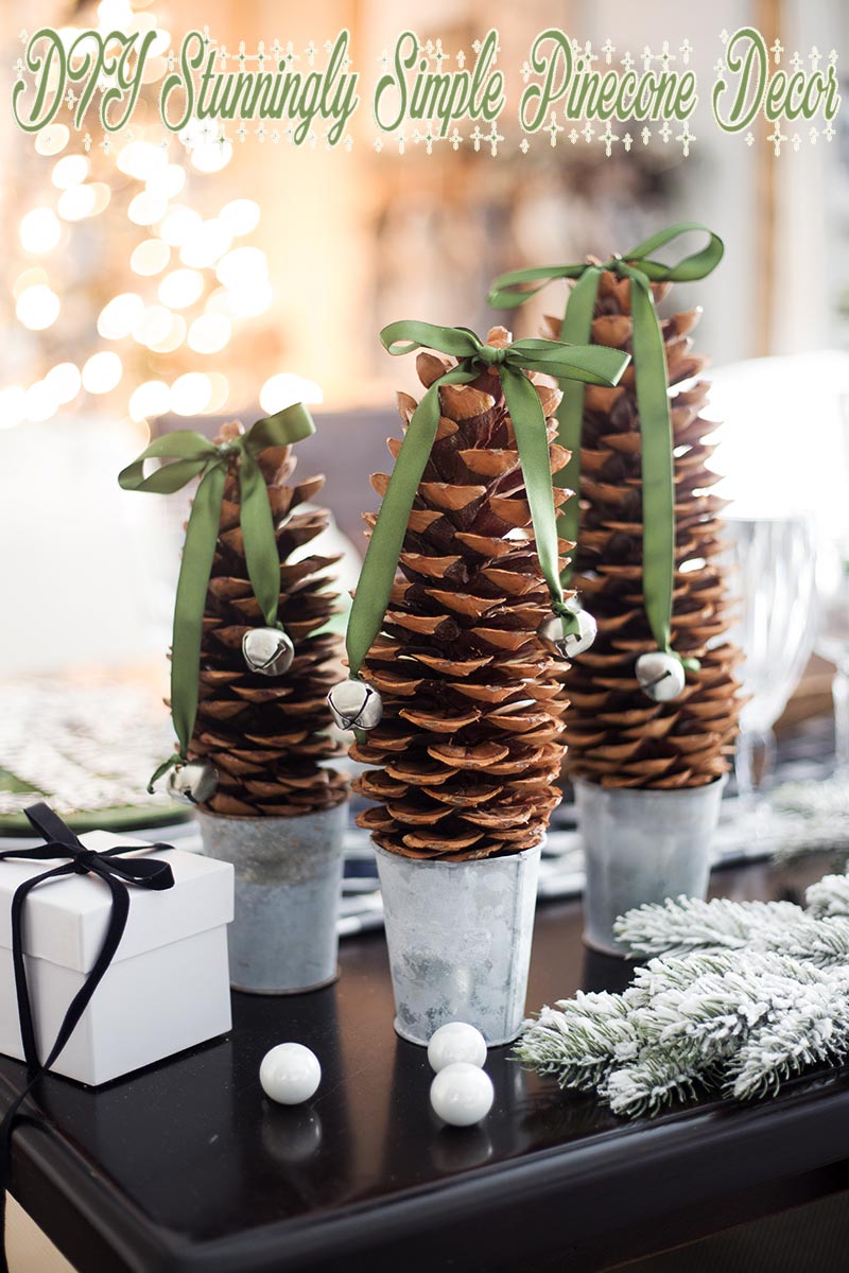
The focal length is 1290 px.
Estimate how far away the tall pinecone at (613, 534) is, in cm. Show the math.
Opposite edges: (622, 278), (619, 790)
Physical size ~ 30.2 cm
Size in pixels = sqrt((622 - 619)**2 + (790 - 278)**2) = 512 px
Distance = focal length * physical size / size in pixels = 1290 * 30.2 / 512 = 76.1 cm
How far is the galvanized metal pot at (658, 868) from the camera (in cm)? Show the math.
Opposite edges: (626, 789), (626, 956)
Physical size ~ 9.9 cm
Size in pixels = 956 - 789 = 167 px
Distance = focal length * physical size / size in pixels = 1290 * 9.9 / 167 = 76.5 cm
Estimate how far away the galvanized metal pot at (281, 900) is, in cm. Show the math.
Opposite edges: (271, 818), (271, 996)
Physical size ~ 9.9 cm
Size in pixels = 996 - 818 = 178 px
Distance = focal length * physical size / size in pixels = 1290 * 9.9 / 178 = 71.7 cm
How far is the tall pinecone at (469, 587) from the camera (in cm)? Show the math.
Opposite edges: (458, 382), (455, 862)
Physical size ~ 23.1 cm
Size in pixels = sqrt((458 - 455)**2 + (862 - 382)**2) = 480 px
Distance = focal length * physical size / size in pixels = 1290 * 23.1 / 480 = 62.1 cm
